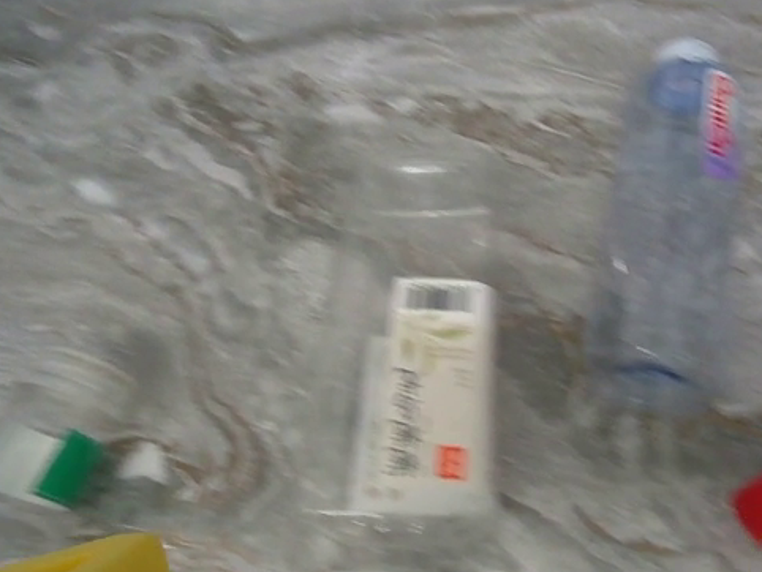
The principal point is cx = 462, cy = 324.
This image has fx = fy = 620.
Describe the white label's position with the gripper's fingertips as the reference point: three values x, y, z in inches, camera axes x right, y down, z forward. -> [-0.5, -0.3, 4.8]
